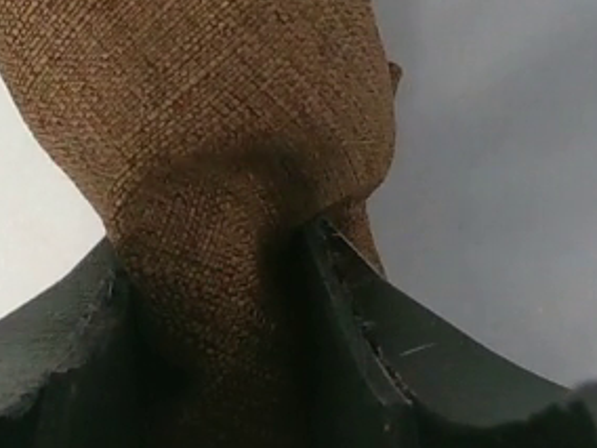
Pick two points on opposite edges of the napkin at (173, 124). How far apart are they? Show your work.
Actual span ≈ 5.5 cm
Edges: (42, 148), (394, 85)
Apparent span = √((394 − 42)² + (148 − 85)²) = 358 px
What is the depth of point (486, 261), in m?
0.152
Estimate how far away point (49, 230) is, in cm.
17.3
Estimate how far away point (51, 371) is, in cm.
7.9
